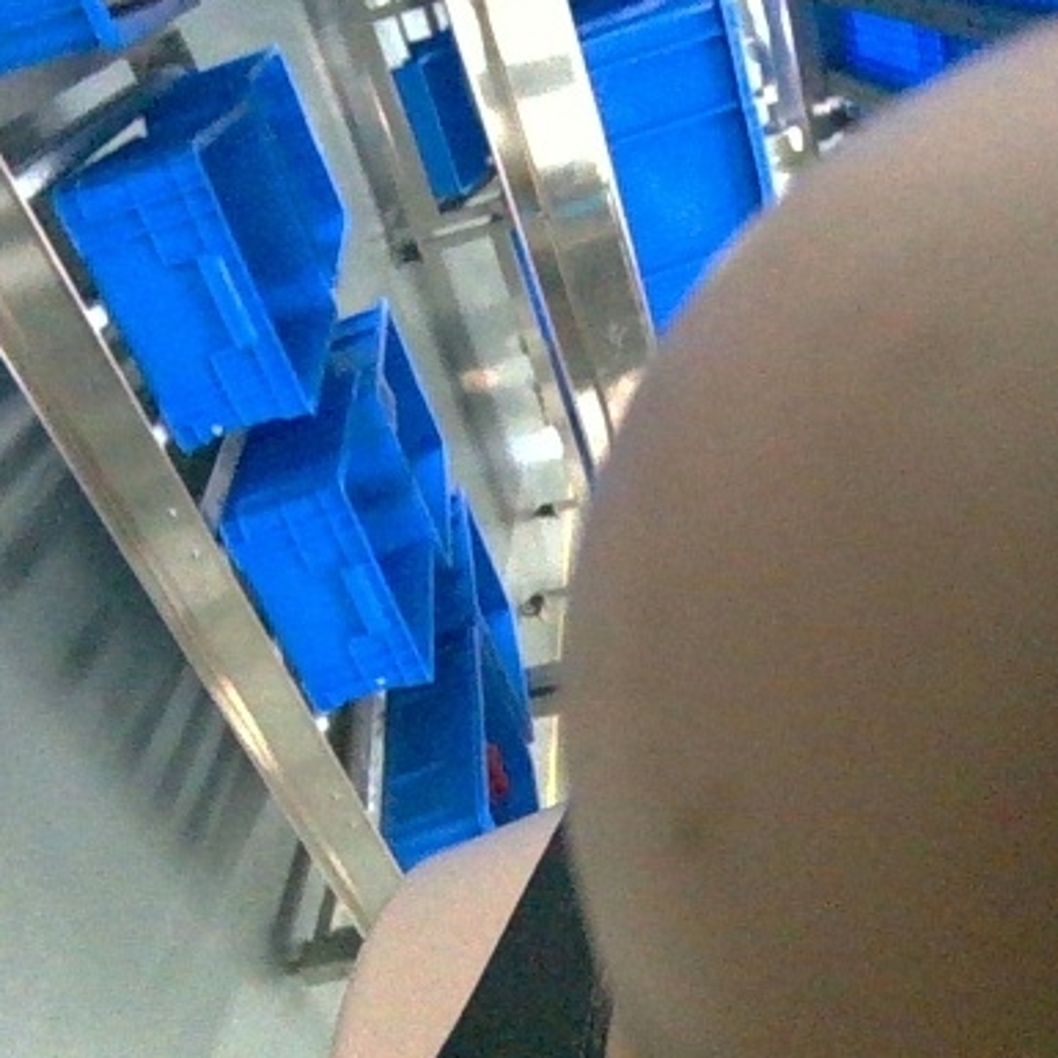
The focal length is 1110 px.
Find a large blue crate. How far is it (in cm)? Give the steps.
Location: (658, 20)
Edge pixels: (610, 146), (754, 109)
Size in pixels = sqrt((754 - 610)^2 + (146 - 109)^2) = 149 px
Real size: about 13.6 cm
Distance = focal length * real size / size in pixels = 1110 * 13.6 / 149 = 101.3 cm
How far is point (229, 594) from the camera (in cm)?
129.9
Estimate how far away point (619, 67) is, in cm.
100.6
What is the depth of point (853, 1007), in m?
0.06
